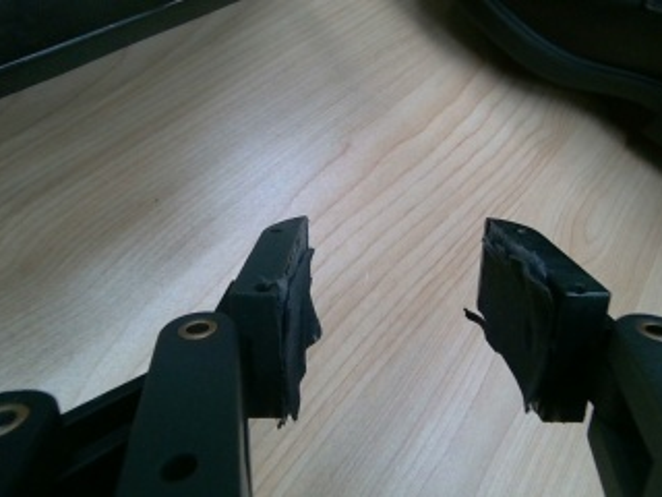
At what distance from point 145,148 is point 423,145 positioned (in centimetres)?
13.2

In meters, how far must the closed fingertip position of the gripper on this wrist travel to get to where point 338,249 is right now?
0.08

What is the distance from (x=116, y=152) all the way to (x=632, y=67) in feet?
0.92

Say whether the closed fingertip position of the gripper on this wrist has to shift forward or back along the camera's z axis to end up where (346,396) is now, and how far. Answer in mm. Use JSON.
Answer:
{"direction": "forward", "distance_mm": 59}

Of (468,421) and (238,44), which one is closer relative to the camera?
(468,421)

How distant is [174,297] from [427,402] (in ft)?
0.35

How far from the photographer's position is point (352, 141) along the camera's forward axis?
8.46 inches

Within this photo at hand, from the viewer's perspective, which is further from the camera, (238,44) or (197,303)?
(238,44)

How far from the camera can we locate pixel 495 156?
0.816ft

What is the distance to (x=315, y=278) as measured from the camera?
0.18 m

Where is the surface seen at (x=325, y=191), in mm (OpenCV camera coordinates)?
(-2, -25, 200)

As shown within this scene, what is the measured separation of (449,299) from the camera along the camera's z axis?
203 mm

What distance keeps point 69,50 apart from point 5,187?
58 mm

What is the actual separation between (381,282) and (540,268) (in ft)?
0.38

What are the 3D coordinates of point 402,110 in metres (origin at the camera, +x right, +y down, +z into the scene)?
(0.038, -0.072, 0.234)

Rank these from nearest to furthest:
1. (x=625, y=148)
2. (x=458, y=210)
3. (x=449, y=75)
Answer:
(x=458, y=210) < (x=449, y=75) < (x=625, y=148)

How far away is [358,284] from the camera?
0.621ft

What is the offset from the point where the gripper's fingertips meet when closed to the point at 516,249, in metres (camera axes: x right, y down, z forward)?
(0.022, -0.002, -0.022)

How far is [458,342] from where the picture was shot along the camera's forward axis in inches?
7.74

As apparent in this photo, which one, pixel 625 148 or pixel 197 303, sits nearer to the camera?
pixel 197 303

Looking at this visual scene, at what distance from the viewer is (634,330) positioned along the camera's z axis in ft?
0.22

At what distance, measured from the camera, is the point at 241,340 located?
3.05 inches

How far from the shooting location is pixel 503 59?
0.934 feet

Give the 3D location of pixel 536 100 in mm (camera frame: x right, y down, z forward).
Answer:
(132, -95, 282)

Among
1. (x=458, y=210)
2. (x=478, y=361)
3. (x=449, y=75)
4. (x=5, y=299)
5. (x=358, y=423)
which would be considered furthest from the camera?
(x=449, y=75)

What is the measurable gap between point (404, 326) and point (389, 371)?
21 mm

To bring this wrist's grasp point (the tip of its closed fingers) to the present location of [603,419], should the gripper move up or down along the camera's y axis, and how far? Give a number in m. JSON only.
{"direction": "down", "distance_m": 0.026}
